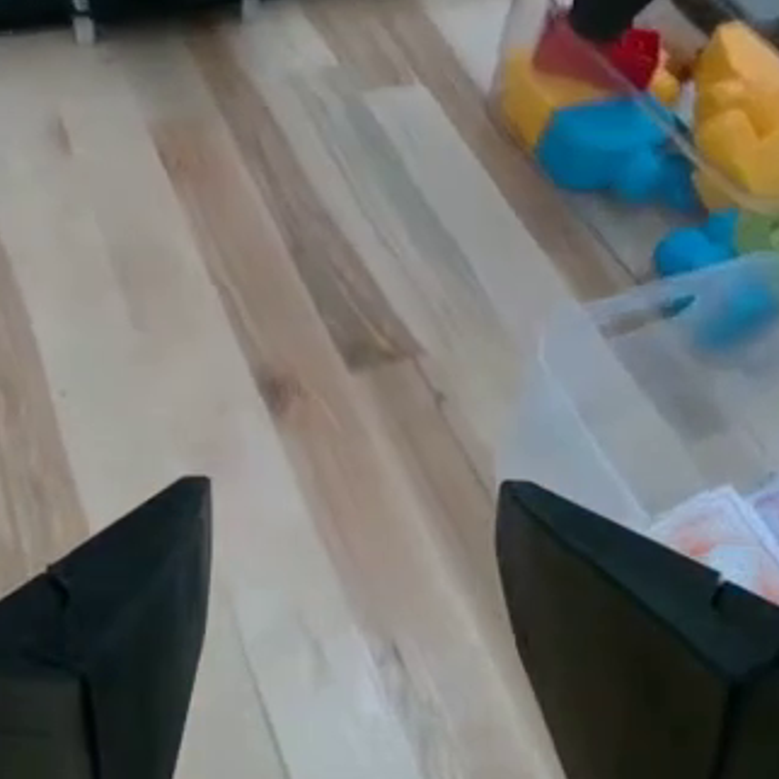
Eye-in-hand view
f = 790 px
The yellow brick seen at [533, 93] sideways from the fingers: how far?
1. right 13.2 centimetres 2. left 13.2 centimetres
Answer: 1. right 13.2 centimetres
Measured only along the gripper's pointing direction, how far away from the fingertips is the yellow brick seen at [533, 93]?
1. 38.1 centimetres 2. 18.7 centimetres
Answer: 1. 38.1 centimetres
